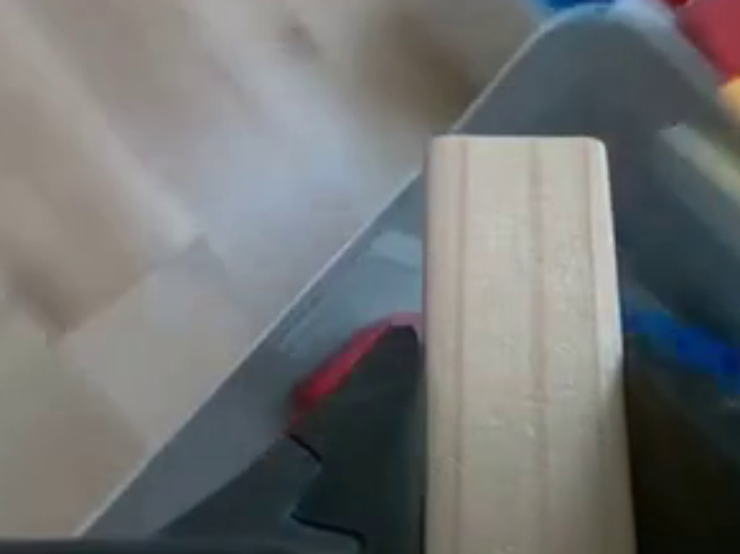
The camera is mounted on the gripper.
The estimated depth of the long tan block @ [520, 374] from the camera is 9.9 cm.
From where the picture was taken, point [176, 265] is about 22.2 cm away.
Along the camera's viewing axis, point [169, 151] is 22.5 cm out.
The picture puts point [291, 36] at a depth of 23.8 cm.
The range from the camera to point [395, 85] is 24.3 cm.
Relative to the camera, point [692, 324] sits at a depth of 23.3 cm.
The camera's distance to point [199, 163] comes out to 22.7 cm.
